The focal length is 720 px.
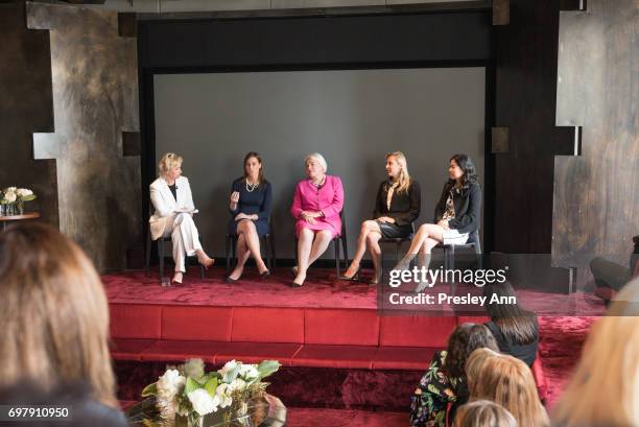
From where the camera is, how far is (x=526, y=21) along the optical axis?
229 inches

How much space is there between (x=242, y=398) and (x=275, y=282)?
2708mm

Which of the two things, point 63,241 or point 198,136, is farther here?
point 198,136

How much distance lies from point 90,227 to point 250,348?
93.0 inches

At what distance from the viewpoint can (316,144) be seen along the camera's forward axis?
6.82 m

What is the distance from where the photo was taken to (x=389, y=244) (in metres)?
6.56

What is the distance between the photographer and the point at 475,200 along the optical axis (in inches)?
215

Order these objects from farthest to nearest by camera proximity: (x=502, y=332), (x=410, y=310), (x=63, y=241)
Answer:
(x=410, y=310) → (x=502, y=332) → (x=63, y=241)

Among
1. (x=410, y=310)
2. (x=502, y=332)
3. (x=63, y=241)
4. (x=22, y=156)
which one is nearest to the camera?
(x=63, y=241)

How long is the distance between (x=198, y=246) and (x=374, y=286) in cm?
151

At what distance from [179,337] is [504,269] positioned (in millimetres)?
2306

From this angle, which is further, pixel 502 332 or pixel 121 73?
pixel 121 73

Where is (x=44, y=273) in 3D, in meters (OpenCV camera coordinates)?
(-0.38, 0.08, 1.01)

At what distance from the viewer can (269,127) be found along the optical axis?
687cm

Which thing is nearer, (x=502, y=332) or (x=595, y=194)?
(x=502, y=332)

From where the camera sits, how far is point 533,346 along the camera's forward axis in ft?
11.0

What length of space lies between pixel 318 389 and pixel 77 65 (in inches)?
141

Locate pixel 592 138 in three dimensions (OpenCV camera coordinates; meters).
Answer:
(2.02, -0.56, 5.35)

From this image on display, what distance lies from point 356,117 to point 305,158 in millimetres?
610

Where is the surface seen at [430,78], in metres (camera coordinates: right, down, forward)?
(1.01, -1.23, 6.59)

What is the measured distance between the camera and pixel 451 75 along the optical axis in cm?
654

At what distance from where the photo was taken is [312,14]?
658cm

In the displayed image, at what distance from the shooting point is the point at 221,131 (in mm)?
6949
